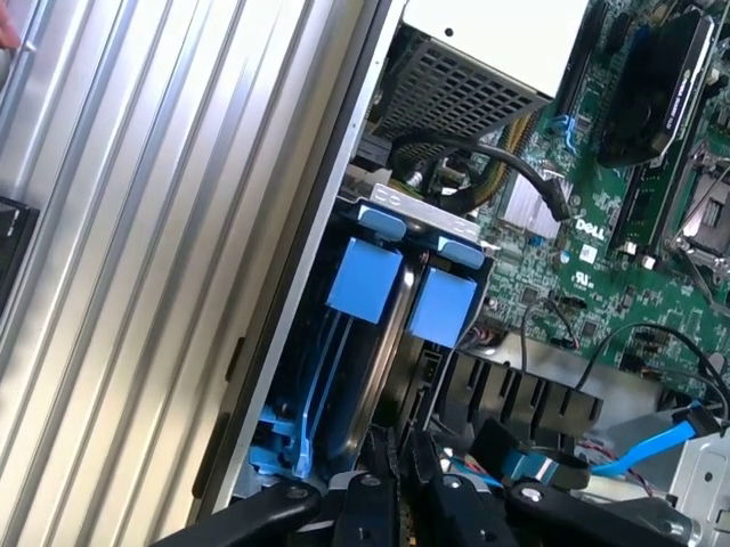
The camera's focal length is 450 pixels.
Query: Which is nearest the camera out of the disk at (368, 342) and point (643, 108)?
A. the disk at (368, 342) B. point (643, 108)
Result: A. the disk at (368, 342)
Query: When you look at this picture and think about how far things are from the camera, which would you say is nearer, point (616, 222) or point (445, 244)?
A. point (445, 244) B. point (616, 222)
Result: A. point (445, 244)
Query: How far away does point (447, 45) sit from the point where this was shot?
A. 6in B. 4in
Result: A. 6in
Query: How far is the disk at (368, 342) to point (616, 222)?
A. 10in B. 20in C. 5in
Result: A. 10in
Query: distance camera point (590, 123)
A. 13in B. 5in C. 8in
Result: A. 13in
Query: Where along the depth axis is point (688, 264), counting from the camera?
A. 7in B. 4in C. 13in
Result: C. 13in
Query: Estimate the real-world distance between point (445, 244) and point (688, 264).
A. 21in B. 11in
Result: B. 11in
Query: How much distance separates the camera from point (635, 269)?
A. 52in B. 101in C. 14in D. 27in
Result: C. 14in
